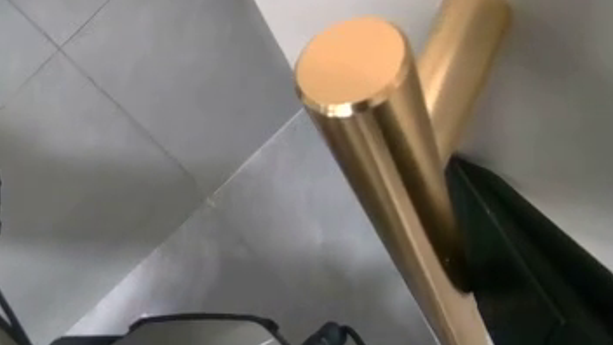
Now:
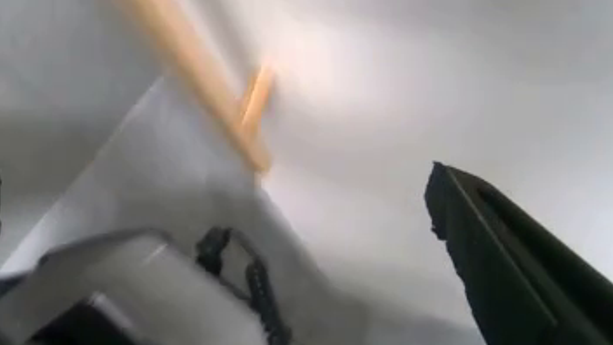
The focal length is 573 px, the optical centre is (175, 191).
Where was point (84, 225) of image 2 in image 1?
[184, 280]
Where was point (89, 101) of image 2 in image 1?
[204, 147]
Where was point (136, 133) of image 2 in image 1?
[250, 181]
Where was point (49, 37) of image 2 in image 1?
[171, 80]
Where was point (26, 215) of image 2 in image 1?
[125, 256]
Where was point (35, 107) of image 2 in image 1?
[148, 150]
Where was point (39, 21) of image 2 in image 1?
[162, 64]
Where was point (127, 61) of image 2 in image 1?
[250, 108]
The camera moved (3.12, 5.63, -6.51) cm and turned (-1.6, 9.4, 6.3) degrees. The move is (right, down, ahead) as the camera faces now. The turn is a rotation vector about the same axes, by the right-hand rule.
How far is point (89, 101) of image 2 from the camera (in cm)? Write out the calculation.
Same point in image 1: (204, 147)
Lens distortion: small
Without the rotation = (204, 147) rotated by (1.6, -9.4, -6.3) degrees = (104, 133)
Shift in y = 133 - 101 = 32 px
Pixels from centre = 133 - 191 = -58 px
Depth = (focal length × move down - pixels from centre × move ahead) / shift = (573 × 5.63 - (-58) × (-6.51)) / 32 = (3225.99 - 377.58) / 32 = 2848.41 / 32 = 89.0 cm
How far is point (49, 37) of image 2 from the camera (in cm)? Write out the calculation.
Same point in image 1: (171, 80)
Lens distortion: small
Without the rotation = (171, 80) rotated by (1.6, -9.4, -6.3) degrees = (62, 68)
Shift in y = 68 - 37 = 31 px
Pixels from centre = 68 - 191 = -123 px
Depth = (focal length × move down - pixels from centre × move ahead) / shift = (573 × 5.63 - (-123) × (-6.51)) / 31 = (3225.99 - 800.73) / 31 = 2425.26 / 31 = 78.2 cm
